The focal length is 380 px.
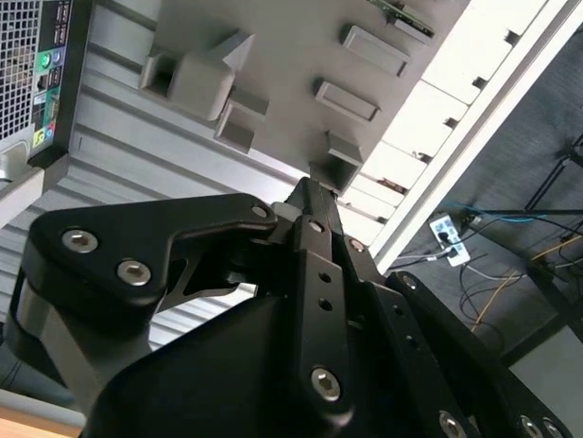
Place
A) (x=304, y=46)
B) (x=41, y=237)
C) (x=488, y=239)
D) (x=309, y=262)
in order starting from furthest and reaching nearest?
(x=488, y=239) → (x=304, y=46) → (x=309, y=262) → (x=41, y=237)

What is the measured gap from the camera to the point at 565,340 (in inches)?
60.27

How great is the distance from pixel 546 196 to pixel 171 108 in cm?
136.7

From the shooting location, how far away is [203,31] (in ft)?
1.010

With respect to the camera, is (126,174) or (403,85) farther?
(126,174)

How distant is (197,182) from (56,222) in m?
0.320

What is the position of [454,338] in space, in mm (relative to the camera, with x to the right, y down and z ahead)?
(45, 33, 103)

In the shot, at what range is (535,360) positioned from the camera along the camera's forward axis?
1.611 m

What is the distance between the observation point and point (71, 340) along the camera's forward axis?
0.068 m

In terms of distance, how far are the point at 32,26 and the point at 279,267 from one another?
0.890ft

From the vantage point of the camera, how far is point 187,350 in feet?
0.220

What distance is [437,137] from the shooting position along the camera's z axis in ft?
1.169

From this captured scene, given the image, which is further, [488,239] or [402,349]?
[488,239]

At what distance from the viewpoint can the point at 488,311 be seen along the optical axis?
157.6 centimetres

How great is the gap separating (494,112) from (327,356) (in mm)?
347

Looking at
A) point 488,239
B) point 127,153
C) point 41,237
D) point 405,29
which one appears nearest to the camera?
point 41,237

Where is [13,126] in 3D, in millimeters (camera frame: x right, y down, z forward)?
(-212, -71, 280)

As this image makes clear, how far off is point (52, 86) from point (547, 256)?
5.332ft

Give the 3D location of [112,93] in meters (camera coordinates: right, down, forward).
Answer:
(-0.165, -0.116, 0.342)

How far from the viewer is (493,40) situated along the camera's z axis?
12.25 inches

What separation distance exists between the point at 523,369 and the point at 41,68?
198.3cm

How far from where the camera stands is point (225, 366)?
67 millimetres

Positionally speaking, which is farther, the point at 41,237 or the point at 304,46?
the point at 304,46
